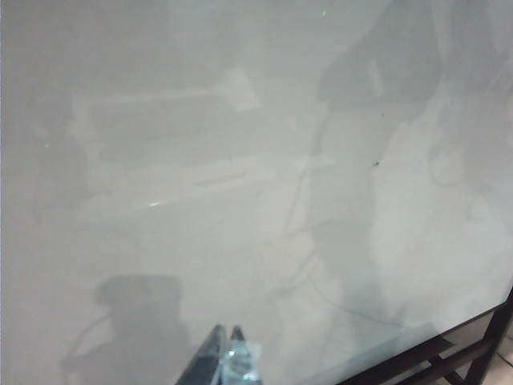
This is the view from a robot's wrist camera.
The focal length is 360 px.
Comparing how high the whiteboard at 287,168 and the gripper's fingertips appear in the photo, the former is higher.
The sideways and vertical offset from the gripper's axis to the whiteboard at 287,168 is 1.3in to the right and 3.9in down.
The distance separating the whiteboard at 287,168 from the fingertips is 13.0in.
